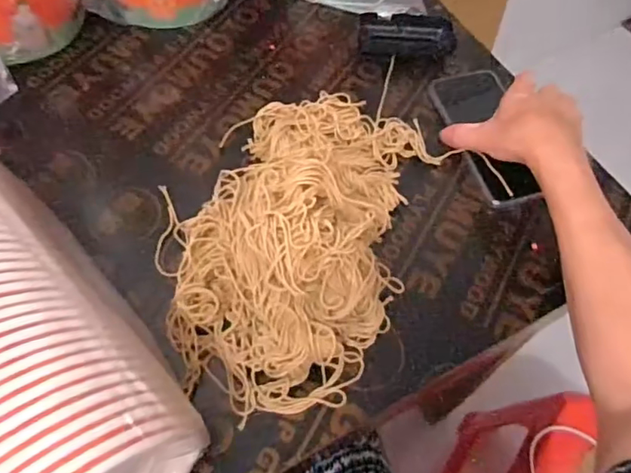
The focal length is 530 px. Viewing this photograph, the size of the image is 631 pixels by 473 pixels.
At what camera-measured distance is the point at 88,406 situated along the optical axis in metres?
0.26

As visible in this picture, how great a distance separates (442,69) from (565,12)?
6.400 ft

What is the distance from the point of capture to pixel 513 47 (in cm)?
228.4

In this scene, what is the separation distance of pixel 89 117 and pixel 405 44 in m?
0.35

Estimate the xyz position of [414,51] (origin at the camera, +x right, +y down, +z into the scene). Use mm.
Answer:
(115, -214, 604)

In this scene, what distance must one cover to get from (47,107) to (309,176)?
33.2 cm

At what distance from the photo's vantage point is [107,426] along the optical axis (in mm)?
253

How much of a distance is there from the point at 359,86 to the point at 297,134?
0.13 metres

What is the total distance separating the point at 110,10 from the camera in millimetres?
599

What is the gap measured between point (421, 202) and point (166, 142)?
26.1 cm

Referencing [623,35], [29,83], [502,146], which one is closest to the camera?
[502,146]

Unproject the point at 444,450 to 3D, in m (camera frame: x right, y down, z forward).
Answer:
(0.276, 0.456, 1.112)

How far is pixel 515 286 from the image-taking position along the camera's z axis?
0.46 m

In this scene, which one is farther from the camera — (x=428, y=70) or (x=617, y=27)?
(x=617, y=27)

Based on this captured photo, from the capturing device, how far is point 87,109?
55.7cm

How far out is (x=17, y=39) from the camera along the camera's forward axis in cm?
54.4

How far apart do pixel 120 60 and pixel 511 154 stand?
0.43 m

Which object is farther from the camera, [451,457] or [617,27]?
[617,27]

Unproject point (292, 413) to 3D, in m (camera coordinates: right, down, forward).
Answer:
(-0.017, 0.134, 0.398)

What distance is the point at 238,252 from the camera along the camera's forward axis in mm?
400

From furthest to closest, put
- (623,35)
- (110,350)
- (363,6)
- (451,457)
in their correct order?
(623,35) → (451,457) → (363,6) → (110,350)

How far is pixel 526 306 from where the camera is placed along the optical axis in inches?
17.73

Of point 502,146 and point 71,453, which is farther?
point 502,146
